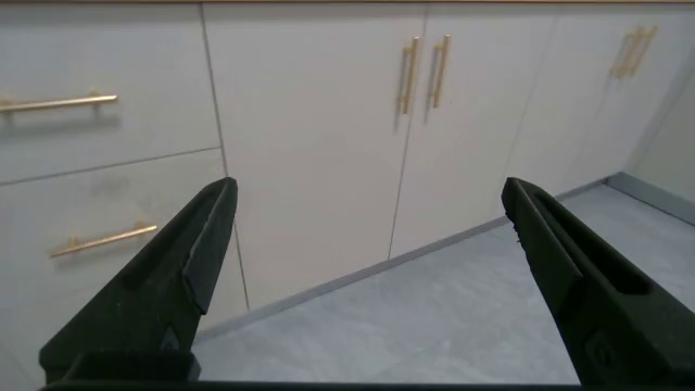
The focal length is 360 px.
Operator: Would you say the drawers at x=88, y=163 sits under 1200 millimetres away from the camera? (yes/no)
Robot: yes
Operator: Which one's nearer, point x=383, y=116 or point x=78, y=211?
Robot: point x=78, y=211
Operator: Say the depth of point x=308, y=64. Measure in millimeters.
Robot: 618 millimetres
